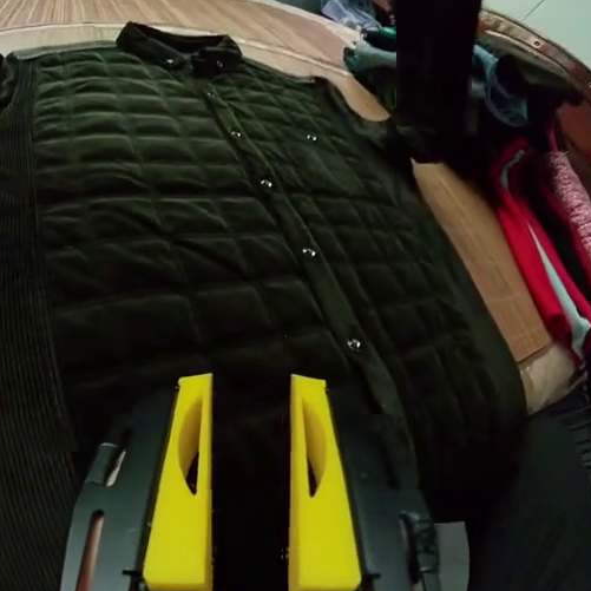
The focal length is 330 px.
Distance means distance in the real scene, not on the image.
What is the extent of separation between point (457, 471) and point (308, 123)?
1.687 feet

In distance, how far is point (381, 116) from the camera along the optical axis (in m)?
0.752

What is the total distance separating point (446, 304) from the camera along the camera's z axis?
0.403m

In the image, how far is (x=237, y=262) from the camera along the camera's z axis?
0.894 ft

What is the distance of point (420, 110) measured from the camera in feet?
2.534

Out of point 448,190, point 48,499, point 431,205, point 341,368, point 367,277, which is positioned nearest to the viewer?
point 48,499

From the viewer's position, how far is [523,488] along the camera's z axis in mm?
379

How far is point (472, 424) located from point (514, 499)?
205 mm

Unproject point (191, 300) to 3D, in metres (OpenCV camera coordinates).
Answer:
(-0.074, 0.002, 0.231)

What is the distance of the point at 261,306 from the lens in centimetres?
26.0

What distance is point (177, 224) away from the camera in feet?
0.865

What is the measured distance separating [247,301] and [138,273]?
3.30 inches

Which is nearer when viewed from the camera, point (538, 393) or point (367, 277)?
point (367, 277)

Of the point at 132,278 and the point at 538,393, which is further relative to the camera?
the point at 538,393

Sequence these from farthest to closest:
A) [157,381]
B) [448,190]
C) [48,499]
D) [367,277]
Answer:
[448,190]
[367,277]
[157,381]
[48,499]

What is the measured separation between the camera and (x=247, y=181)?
13.51 inches

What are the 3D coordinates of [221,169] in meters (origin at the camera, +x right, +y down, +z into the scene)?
(-0.072, -0.134, 0.336)

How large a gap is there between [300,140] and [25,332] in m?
0.414

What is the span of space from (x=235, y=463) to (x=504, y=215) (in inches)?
37.08

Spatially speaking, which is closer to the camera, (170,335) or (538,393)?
(170,335)

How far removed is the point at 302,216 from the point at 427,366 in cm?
19.7

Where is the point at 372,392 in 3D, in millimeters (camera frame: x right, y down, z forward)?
(64, 76, 262)

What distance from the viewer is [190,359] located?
20.6 cm
